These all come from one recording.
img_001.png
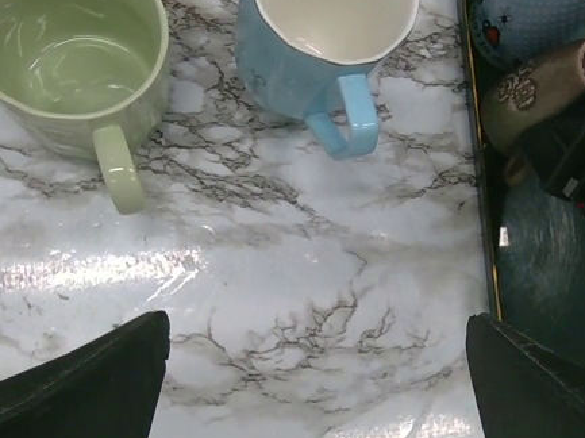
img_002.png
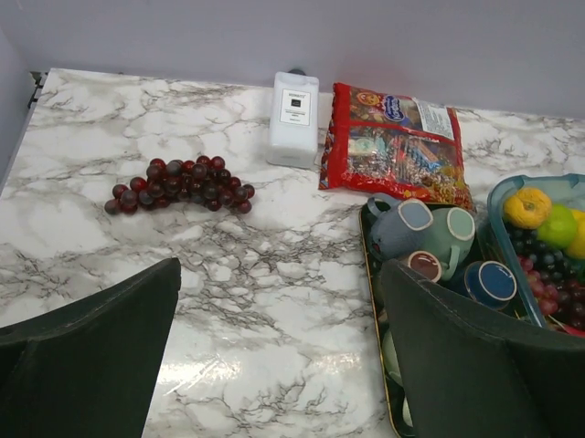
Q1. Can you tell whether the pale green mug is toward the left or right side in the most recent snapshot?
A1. right

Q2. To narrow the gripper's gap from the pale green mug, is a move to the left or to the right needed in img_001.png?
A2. left

